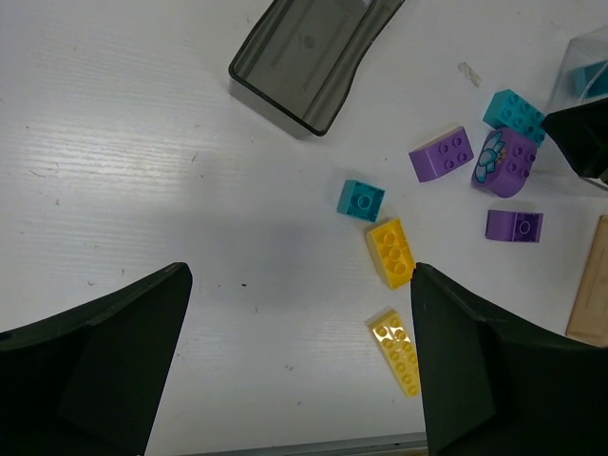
Q1. To find the long yellow brick seen at (397, 350) in a copy of this photo flipped top-to-bottom, should you look on the right or left?
A1. right

Q2. If the centre marker had to be moved to sit on the long yellow brick seen at (397, 350), should the marker go right or left?
A2. right

